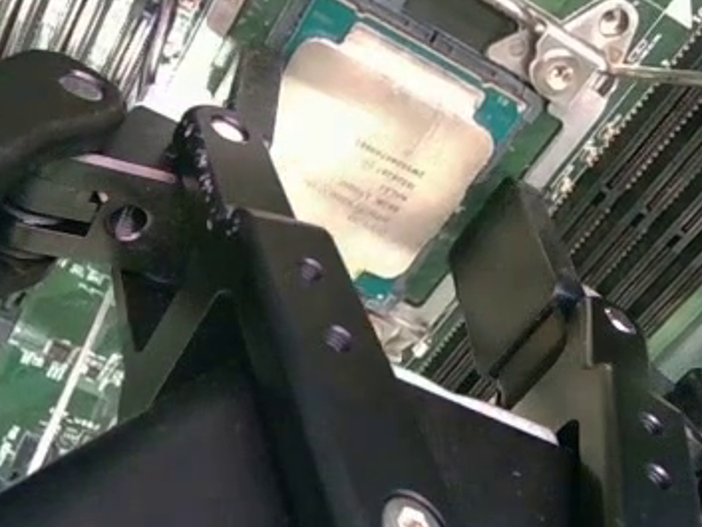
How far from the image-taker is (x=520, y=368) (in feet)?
0.405

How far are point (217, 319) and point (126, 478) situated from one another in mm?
31

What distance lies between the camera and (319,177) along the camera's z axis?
15.4 centimetres

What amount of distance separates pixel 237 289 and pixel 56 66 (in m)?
0.043

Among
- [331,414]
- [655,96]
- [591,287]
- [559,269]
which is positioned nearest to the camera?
[331,414]

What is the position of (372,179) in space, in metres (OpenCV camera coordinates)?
(0.004, -0.017, 0.154)

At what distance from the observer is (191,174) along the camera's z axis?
0.103 metres

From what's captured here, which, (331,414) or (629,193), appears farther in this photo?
(629,193)

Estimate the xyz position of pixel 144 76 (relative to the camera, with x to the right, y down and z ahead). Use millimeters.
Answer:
(-40, -36, 147)

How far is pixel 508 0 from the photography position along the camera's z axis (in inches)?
5.51

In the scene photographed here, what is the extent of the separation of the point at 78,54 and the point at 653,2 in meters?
0.108

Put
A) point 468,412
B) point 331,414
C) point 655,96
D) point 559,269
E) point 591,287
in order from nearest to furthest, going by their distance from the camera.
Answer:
point 331,414 < point 468,412 < point 559,269 < point 655,96 < point 591,287

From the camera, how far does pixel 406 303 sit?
178mm

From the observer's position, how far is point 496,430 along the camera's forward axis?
0.091 metres

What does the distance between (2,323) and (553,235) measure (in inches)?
4.92

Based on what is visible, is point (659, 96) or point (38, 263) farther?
point (659, 96)

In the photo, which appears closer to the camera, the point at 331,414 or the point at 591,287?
the point at 331,414

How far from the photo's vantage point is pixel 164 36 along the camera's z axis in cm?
14.3

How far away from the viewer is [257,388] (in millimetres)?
77

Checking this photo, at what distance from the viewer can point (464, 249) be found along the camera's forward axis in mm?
155

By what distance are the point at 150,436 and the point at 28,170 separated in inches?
1.51

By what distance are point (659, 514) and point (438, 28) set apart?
9.4 cm

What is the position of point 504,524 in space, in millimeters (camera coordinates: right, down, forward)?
(15, 25, 79)
